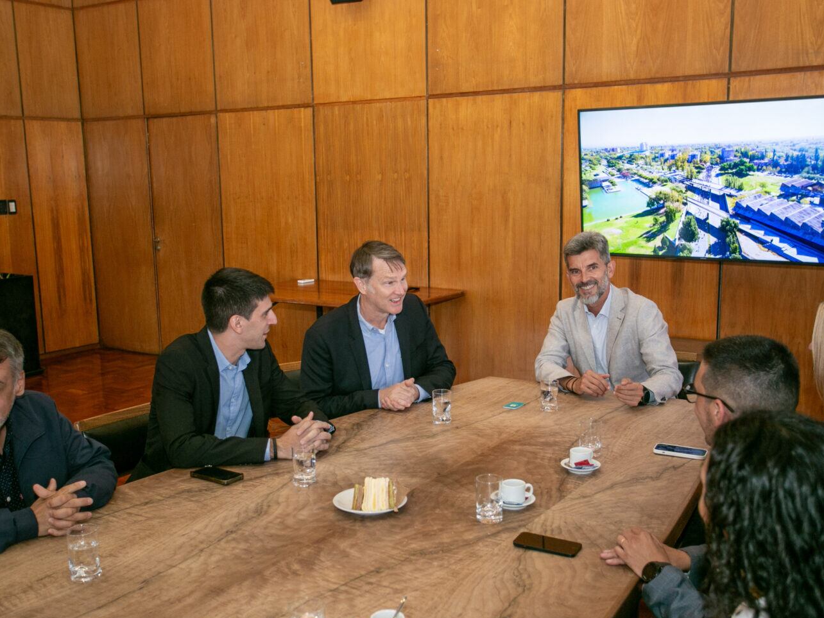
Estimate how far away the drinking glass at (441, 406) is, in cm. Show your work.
Opposite edges: (441, 389), (441, 424)
Actual size ~ 13.9 cm
Size in the image = 424 - 389 = 35 px
Focal length ~ 790 px
Depth = focal length * actual size / size in the image = 790 * 13.9 / 35 = 313.7 cm
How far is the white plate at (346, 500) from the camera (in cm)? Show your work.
Opposite edges: (332, 499), (401, 508)
Actual size ~ 20.4 cm
Size in the image = sqrt((401 - 332)**2 + (508 - 499)**2) = 70 px
Depth = focal length * actual size / size in the image = 790 * 20.4 / 70 = 230.2 cm
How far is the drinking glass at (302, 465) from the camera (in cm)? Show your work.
Opposite edges: (304, 449), (304, 486)
Actual size ~ 11.7 cm
Size in the image = 486 - 449 = 37 px
Depth = focal length * actual size / size in the image = 790 * 11.7 / 37 = 249.8 cm
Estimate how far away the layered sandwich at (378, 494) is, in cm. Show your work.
Opposite edges: (351, 504), (399, 504)
Actual size ~ 13.7 cm
Size in the image = 399 - 351 = 48 px
Depth = focal length * actual size / size in the image = 790 * 13.7 / 48 = 225.5 cm
